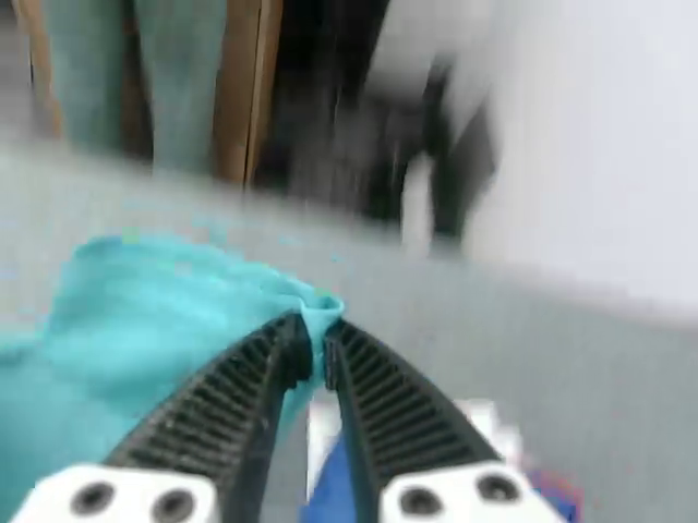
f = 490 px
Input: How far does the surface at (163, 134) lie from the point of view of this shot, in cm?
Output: 105.8 cm
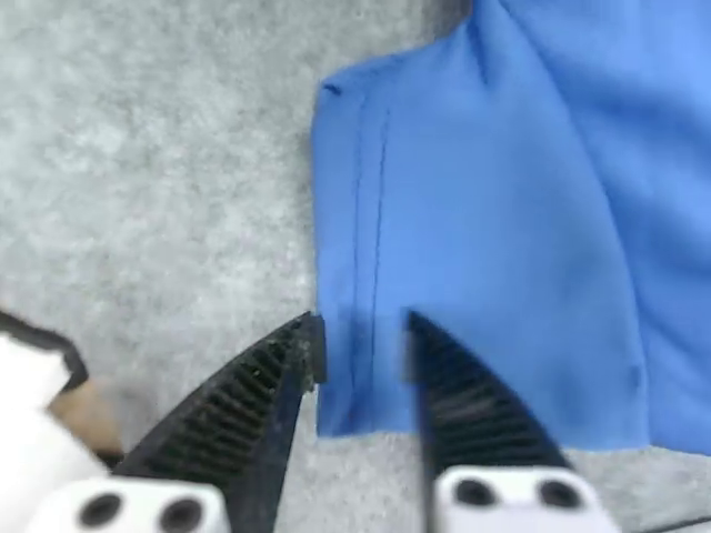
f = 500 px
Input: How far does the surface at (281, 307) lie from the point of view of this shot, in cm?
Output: 15.1 cm
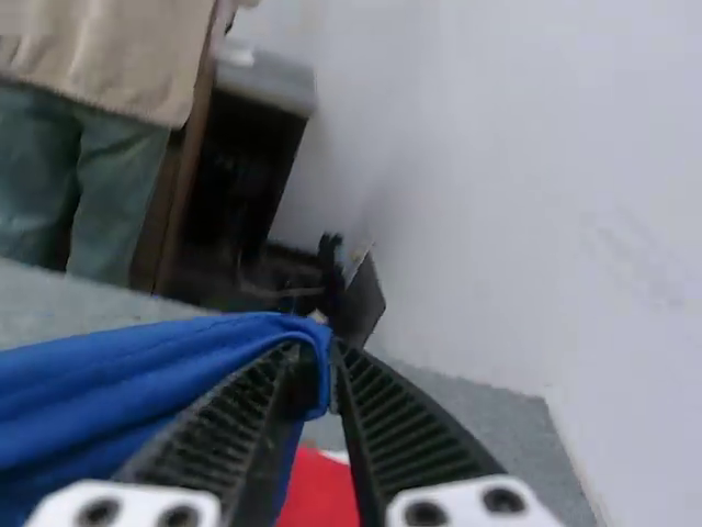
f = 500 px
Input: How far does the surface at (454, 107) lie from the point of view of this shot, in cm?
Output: 112.9 cm
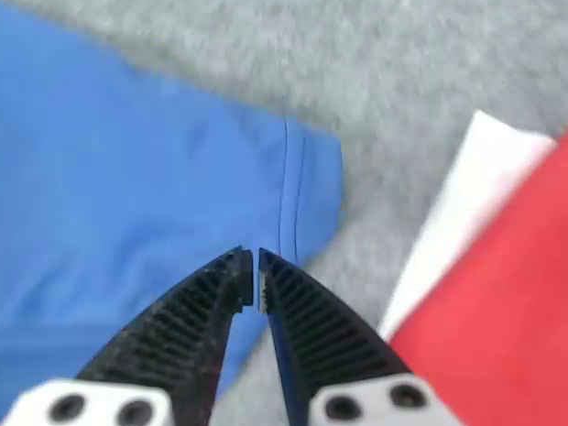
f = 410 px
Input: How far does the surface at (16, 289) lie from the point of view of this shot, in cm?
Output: 19.9 cm
